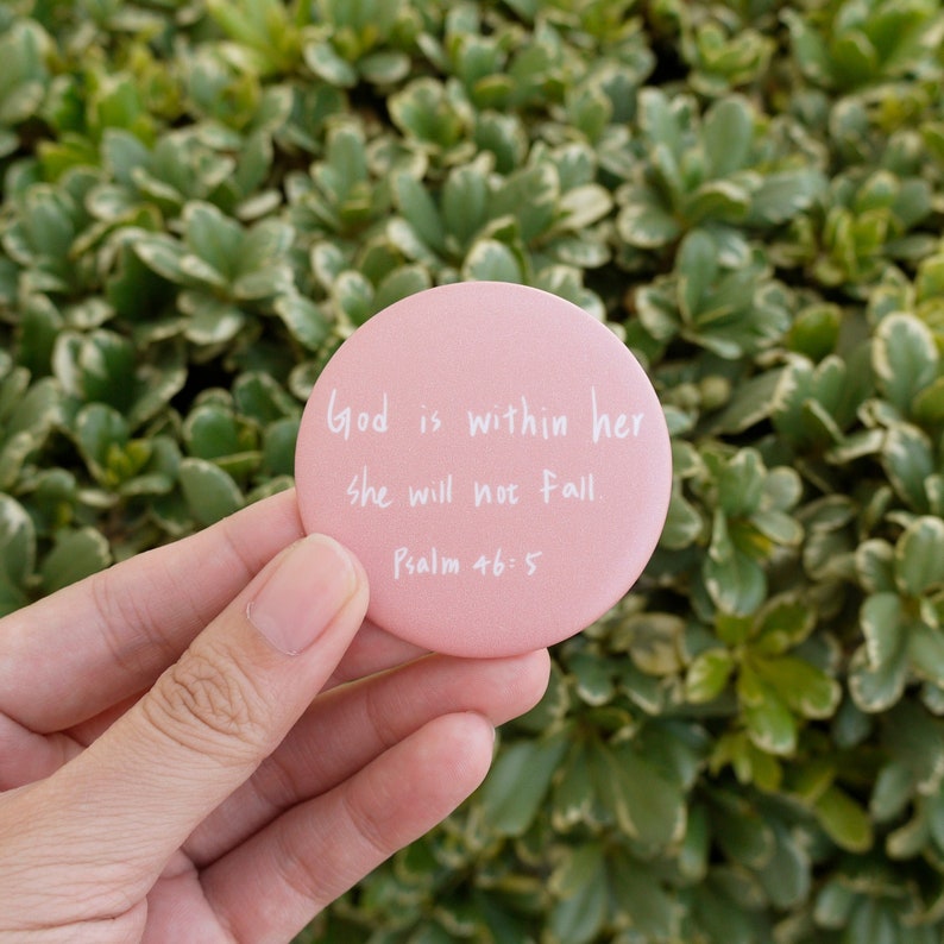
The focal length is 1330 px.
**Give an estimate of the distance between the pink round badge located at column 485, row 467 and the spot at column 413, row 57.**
0.139 meters

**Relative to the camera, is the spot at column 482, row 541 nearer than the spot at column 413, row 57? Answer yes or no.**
yes

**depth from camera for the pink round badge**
0.204 meters

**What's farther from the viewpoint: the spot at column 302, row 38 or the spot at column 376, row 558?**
the spot at column 302, row 38

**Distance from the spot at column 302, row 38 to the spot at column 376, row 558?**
0.144 meters

